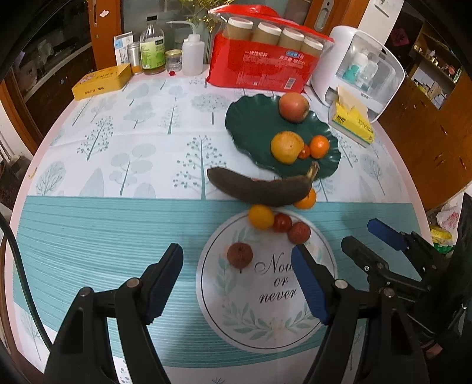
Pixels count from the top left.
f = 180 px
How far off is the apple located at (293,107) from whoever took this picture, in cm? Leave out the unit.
32.9
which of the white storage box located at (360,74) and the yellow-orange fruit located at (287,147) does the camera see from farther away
white storage box
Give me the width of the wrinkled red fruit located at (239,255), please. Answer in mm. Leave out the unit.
32
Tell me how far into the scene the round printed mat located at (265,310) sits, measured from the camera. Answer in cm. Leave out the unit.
19.8
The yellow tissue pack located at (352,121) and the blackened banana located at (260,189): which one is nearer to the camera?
blackened banana
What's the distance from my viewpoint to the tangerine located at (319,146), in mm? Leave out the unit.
298
